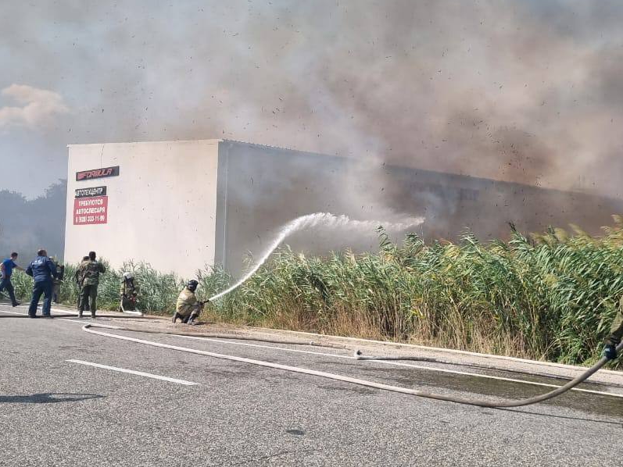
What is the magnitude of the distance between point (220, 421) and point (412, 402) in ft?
6.86

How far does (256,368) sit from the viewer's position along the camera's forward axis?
9481 millimetres

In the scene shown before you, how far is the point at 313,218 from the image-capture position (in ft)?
69.9

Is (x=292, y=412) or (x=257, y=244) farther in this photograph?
(x=257, y=244)

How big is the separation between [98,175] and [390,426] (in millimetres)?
18744

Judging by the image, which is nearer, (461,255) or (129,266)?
(461,255)

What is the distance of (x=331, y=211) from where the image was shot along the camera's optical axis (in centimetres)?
2188

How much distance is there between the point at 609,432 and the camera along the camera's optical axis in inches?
258

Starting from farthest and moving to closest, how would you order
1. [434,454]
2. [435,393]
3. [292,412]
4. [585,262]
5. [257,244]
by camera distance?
[257,244] → [585,262] → [435,393] → [292,412] → [434,454]

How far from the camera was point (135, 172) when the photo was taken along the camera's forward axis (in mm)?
22385

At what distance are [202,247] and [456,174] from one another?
27.6 ft

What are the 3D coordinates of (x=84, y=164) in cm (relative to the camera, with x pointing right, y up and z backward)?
(-682, 208, -2409)

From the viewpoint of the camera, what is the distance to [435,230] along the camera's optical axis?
23.9 metres

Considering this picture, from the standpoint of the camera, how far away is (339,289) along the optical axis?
49.6 ft

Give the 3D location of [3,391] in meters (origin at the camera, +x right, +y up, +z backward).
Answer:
(-2.85, -1.46, -7.47)

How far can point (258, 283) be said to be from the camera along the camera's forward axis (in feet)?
56.2

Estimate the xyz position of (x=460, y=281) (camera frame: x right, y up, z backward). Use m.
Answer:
(2.46, -0.79, -13.29)

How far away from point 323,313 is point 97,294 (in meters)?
7.11

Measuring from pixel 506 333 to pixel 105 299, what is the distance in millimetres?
12639

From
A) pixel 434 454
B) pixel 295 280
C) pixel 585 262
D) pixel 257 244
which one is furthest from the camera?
pixel 257 244

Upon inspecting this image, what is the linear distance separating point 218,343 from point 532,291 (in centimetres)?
492

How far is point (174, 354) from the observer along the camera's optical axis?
10801 mm

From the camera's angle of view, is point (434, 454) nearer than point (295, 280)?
Yes
